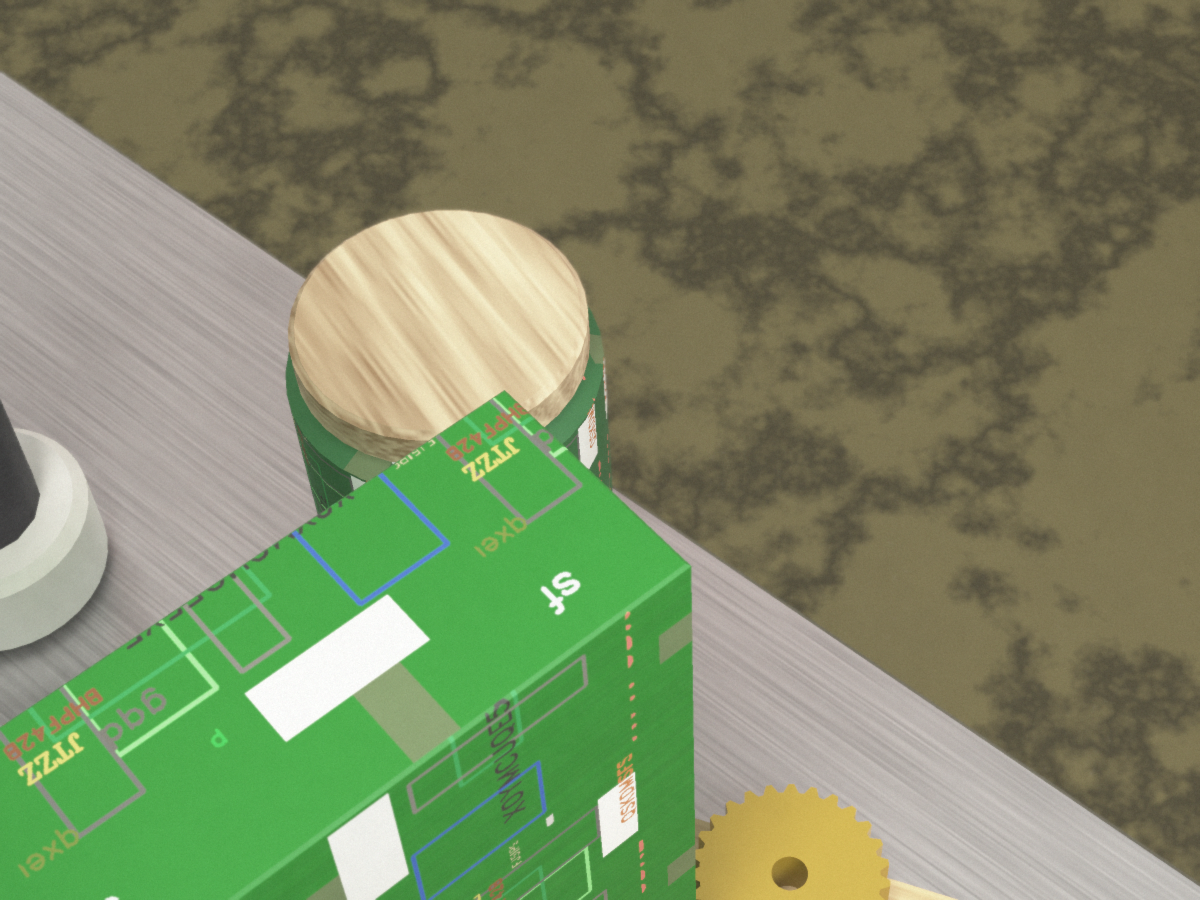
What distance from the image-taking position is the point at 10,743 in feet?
1.329

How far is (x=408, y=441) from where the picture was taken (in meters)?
0.553

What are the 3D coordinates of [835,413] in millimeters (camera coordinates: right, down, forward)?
(180, -28, 1634)

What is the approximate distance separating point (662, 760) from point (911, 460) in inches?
45.37

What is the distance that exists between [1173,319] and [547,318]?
119.9cm

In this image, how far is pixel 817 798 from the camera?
2.006 ft

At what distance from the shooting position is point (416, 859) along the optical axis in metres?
0.423

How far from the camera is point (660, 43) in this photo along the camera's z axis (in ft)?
6.196

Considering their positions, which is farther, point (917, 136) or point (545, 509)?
point (917, 136)

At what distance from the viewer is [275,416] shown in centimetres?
72.7

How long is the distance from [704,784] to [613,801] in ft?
0.556

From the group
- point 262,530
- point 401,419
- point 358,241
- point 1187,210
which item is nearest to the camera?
point 401,419

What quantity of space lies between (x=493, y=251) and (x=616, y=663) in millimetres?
189

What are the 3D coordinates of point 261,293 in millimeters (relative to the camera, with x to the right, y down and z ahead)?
(-121, -56, 761)

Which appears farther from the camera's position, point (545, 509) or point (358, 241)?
point (358, 241)

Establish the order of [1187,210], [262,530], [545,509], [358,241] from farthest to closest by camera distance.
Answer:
[1187,210] > [262,530] > [358,241] > [545,509]

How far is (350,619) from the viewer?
0.418m

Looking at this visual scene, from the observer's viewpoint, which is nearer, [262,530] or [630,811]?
[630,811]

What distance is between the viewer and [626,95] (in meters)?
1.851

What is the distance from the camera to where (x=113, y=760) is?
0.402 metres

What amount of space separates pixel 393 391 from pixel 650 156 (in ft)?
4.174

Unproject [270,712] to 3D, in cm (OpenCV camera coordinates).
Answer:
(-6.3, 5.0, 40.7)

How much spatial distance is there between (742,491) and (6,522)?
3.239 feet
